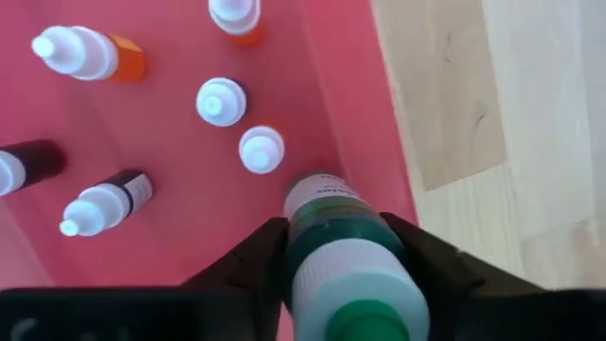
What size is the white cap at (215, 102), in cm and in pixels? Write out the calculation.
Real size ≈ 1.8 cm
Endpoints: (196, 102), (245, 102)
Size in pixels = 245 − 196 = 49 px
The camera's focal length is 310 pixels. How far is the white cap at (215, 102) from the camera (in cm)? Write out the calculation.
Distance from the camera = focal length × real size / size in pixels = 310 × 1.8 / 49 = 11.4 cm
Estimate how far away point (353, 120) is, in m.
0.155
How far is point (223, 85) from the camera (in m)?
0.110
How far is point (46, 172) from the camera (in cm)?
13.8
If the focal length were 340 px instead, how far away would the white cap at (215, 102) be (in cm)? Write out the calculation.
Distance from the camera = focal length × real size / size in pixels = 340 × 1.8 / 49 = 12.5 cm
